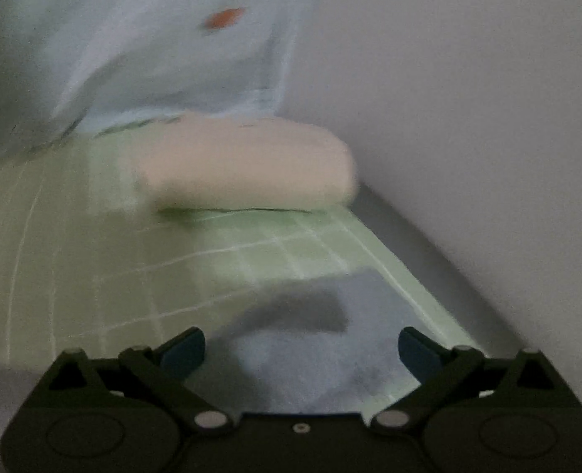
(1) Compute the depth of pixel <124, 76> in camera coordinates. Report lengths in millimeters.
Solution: From where the picture was taken, pixel <124, 76> is about 326 millimeters away.
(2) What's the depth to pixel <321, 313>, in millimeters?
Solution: In camera coordinates, pixel <321, 313> has a depth of 204 millimeters.
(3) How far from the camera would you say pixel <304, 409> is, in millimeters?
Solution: The range from the camera to pixel <304, 409> is 148 millimeters.
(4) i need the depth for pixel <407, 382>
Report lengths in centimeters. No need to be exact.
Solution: Pixel <407, 382> is at a depth of 17 centimeters.
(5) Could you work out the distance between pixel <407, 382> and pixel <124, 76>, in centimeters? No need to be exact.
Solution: Pixel <407, 382> and pixel <124, 76> are 45 centimeters apart.
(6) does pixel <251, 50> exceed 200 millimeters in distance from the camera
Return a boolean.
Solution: true
